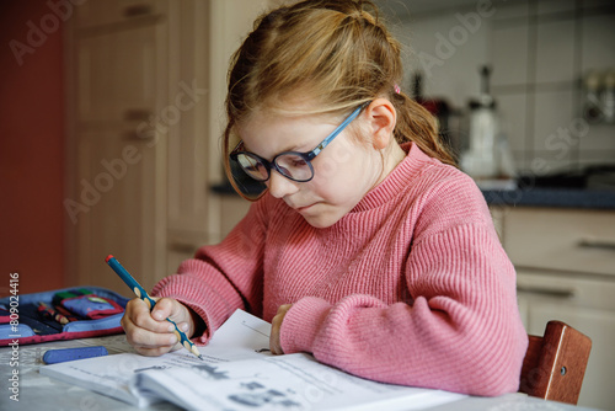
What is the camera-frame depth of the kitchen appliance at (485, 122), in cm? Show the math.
Opposite edges: (482, 65), (509, 178)
Physical size across the view ≈ 40.3 cm
Size in pixels = √((509 - 482)² + (178 - 65)²) = 116 px
Focal length ≈ 620 px
Distance from the camera = focal length × physical size / size in pixels = 620 × 40.3 / 116 = 215.4 cm
